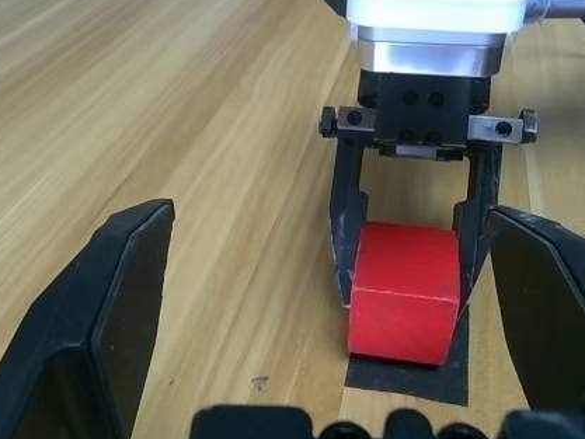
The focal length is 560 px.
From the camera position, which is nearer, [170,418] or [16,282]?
[170,418]

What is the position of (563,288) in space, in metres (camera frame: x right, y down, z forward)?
(0.045, 0.011, 0.091)

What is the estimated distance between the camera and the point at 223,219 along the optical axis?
1.060 feet

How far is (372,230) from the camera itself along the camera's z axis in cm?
24.1

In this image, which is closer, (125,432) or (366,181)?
(125,432)

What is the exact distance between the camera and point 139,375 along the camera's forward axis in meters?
0.096

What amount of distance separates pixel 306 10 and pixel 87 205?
1.164 ft

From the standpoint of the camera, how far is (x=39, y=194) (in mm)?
362

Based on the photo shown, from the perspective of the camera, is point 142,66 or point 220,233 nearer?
point 220,233

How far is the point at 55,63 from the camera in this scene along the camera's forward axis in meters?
0.539

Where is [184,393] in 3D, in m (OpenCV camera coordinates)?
(-0.046, 0.073, 0.235)

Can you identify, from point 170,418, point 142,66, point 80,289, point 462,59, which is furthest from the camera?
point 142,66

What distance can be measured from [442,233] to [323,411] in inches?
3.49

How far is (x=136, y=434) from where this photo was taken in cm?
22.3

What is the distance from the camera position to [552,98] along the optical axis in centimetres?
39.4

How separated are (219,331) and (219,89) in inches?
10.14

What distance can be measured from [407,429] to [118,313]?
0.153 ft

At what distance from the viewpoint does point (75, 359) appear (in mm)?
75

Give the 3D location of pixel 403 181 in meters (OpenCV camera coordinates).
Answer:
(0.067, -0.024, 0.336)

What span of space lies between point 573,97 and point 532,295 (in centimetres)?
34.7

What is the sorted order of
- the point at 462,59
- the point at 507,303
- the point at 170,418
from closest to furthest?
the point at 507,303, the point at 462,59, the point at 170,418

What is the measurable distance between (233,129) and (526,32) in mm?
288

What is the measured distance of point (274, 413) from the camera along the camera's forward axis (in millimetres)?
64
